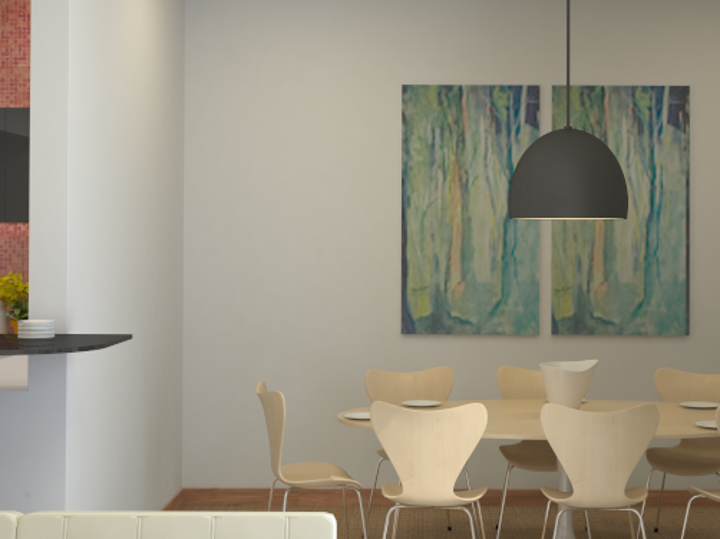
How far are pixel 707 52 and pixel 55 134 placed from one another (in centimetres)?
412

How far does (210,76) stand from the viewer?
769 centimetres

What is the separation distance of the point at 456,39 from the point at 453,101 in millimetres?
377

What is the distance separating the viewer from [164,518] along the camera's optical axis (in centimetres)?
318

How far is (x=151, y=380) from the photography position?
686cm

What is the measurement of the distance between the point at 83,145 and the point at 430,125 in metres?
2.70

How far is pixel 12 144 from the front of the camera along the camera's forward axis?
740 centimetres

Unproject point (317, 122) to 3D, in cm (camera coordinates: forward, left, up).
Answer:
(766, 25, 89)

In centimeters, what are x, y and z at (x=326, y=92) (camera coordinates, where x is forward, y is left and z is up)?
(765, 20, 107)

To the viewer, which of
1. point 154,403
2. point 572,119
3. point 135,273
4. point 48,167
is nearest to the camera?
point 48,167

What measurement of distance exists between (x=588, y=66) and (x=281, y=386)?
2675 millimetres

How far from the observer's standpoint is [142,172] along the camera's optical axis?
21.6 feet

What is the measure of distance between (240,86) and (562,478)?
10.1ft

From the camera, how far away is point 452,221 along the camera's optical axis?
7615 mm

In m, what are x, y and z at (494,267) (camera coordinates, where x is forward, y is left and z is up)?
(7.61, -0.81, 0.01)

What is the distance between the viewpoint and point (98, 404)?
18.9 ft

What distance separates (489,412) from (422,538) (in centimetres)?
89

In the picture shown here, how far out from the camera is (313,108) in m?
7.66

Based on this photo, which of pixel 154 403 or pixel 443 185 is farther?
pixel 443 185

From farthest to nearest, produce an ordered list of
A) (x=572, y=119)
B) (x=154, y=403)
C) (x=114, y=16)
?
(x=572, y=119) → (x=154, y=403) → (x=114, y=16)

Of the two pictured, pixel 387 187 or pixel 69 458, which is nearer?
pixel 69 458

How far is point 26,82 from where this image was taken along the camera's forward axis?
25.4 feet

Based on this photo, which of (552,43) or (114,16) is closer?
(114,16)
